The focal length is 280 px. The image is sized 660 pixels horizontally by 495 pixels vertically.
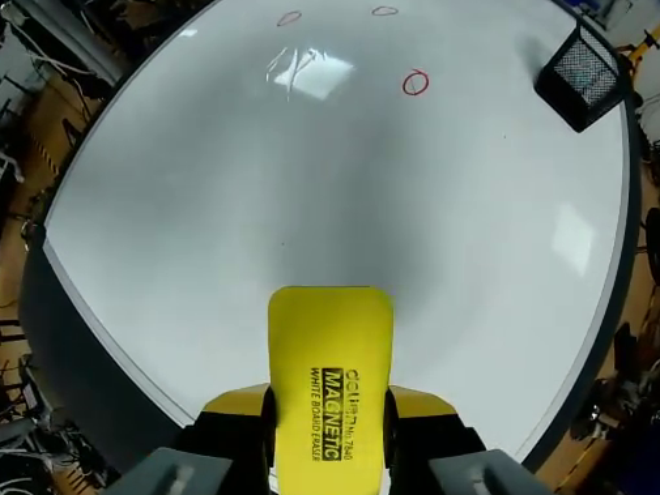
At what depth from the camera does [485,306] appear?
0.172 meters

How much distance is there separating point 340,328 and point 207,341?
13.4 centimetres

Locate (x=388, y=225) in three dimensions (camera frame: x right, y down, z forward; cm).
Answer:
(4.0, -1.5, 18.5)

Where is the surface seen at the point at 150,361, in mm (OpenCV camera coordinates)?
(-151, 92, 181)

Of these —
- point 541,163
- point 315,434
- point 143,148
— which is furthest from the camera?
point 143,148

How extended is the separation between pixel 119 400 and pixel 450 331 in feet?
0.992

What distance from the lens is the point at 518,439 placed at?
0.152 meters

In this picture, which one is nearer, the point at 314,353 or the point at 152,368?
the point at 314,353

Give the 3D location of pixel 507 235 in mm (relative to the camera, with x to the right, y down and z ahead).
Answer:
(135, -12, 178)

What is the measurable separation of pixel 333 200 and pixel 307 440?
149 millimetres

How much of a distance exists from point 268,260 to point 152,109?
21.5 cm

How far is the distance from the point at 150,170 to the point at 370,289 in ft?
0.733

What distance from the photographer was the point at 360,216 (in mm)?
187

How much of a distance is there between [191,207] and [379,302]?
0.169 meters

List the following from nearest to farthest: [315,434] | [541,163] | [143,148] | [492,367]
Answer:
[315,434] → [492,367] → [541,163] → [143,148]

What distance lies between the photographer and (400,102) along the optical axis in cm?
19.9

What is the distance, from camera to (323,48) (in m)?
0.213

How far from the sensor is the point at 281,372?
3.54 inches

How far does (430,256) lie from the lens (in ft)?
0.590

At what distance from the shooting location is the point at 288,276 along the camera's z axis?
18.4 cm

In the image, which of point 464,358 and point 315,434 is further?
point 464,358

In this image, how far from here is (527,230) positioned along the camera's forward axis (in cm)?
17.8

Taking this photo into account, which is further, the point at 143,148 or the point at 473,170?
the point at 143,148
